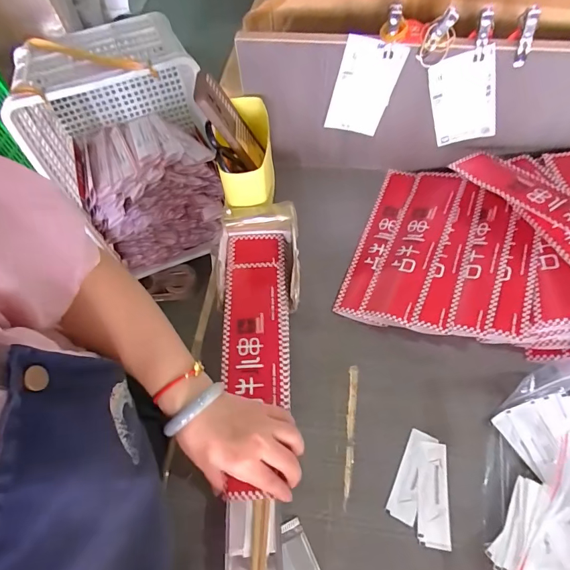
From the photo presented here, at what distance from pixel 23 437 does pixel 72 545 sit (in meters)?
0.072

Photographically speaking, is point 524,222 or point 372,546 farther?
point 524,222

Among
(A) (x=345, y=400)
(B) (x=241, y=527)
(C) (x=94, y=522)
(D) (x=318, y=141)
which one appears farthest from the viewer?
(D) (x=318, y=141)

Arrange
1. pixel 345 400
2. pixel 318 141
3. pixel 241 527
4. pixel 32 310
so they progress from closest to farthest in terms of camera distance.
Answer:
pixel 32 310 < pixel 241 527 < pixel 345 400 < pixel 318 141

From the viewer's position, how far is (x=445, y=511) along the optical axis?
15.56 inches

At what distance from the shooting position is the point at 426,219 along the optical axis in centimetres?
55.5

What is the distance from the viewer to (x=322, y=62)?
1.631ft

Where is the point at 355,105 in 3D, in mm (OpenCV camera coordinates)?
(99, -252, 538)

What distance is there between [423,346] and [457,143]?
313 millimetres

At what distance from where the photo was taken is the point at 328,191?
67.0cm

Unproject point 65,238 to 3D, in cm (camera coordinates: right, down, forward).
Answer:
(-17.9, -3.8, 31.1)

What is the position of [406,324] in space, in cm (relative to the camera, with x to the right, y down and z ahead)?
(14.9, 4.9, 47.0)

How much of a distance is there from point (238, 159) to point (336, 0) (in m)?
0.251

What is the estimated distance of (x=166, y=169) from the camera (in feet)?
3.563

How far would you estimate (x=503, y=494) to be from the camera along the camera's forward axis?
1.302ft

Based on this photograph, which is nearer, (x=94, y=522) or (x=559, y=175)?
(x=94, y=522)

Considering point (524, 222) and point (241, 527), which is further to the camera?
point (524, 222)

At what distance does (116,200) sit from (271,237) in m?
0.716

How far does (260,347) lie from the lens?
457 millimetres

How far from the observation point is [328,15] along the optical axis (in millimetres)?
544

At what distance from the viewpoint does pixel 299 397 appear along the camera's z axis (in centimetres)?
45.9

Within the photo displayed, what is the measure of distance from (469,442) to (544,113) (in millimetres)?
438

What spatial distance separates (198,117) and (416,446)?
3.897 feet
